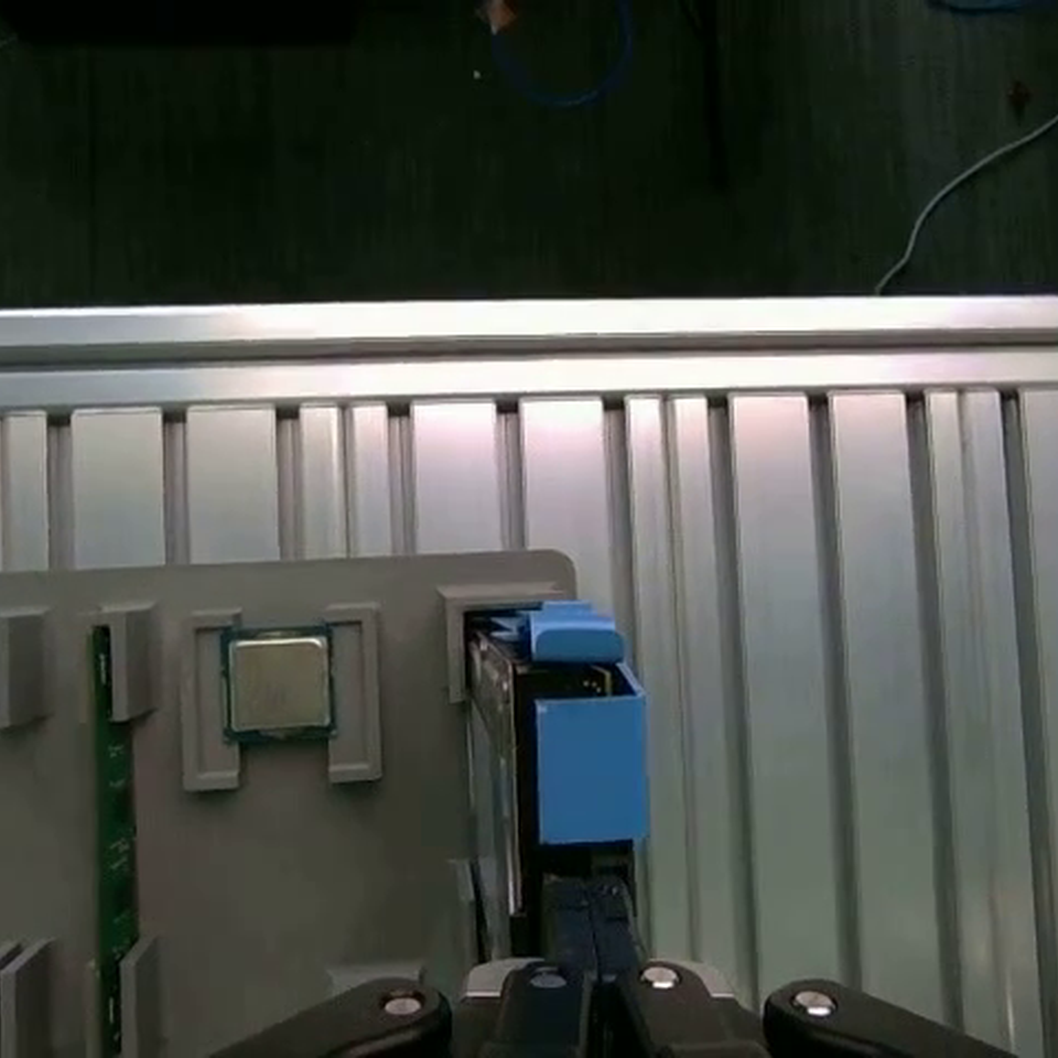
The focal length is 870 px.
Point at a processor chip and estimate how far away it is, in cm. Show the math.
Position in the image: (274, 671)
Edge pixels: (277, 631), (277, 739)
Span in the image = 739 − 631 = 108 px
Actual span ≈ 3.5 cm
Distance = focal length × actual span / span in the image = 870 × 3.5 / 108 = 28.2 cm
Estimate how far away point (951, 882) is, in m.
0.329
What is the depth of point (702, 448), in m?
0.327
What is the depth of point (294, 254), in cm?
109.1
